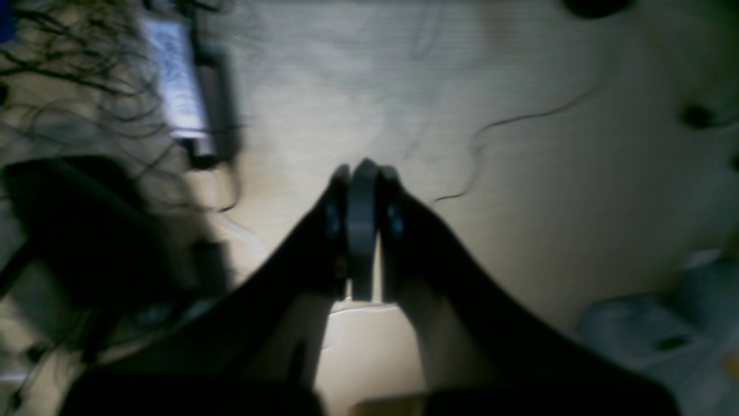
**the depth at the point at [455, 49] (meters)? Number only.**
0.275

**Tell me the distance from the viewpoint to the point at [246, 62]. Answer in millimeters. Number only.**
255

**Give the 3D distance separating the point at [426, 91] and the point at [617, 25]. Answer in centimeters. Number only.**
18.6

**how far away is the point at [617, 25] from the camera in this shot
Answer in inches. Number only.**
11.3

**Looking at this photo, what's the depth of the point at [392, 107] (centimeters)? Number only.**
29.2

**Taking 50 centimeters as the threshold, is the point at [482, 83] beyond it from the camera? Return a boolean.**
False

